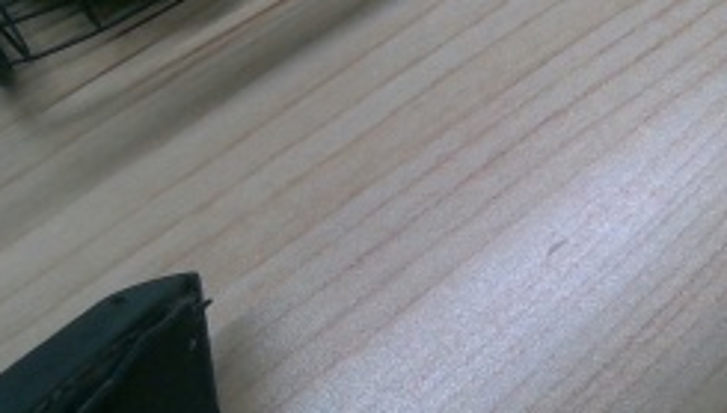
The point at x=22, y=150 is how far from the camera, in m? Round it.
approx. 0.13m

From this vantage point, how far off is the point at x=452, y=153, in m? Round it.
approx. 0.11m

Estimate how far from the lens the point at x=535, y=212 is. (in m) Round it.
approx. 0.11m

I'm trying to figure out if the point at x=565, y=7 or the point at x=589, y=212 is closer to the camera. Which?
the point at x=589, y=212

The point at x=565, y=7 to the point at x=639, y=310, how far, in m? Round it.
approx. 0.06m

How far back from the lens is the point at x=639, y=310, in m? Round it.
approx. 0.10m

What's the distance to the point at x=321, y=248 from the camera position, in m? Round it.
approx. 0.11m

